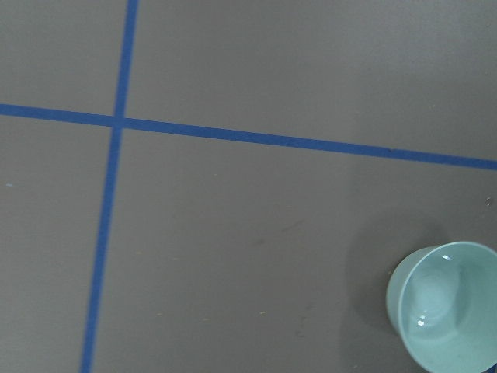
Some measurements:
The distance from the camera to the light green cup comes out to 34.0 cm.
